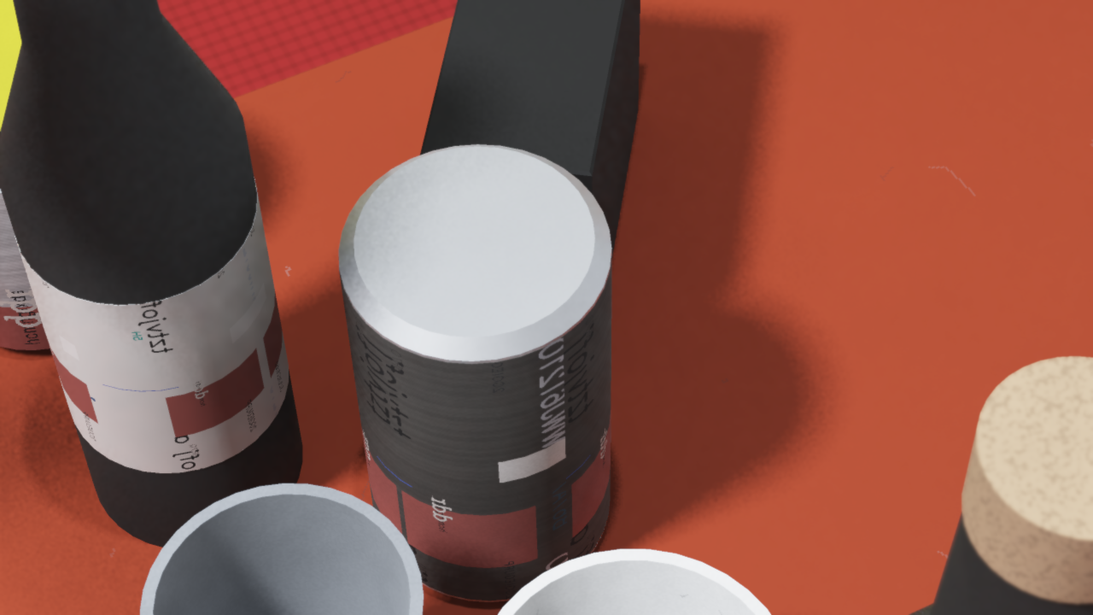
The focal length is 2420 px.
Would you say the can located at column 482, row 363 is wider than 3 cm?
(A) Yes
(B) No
(A)
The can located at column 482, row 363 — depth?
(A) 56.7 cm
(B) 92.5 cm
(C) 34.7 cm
(A)
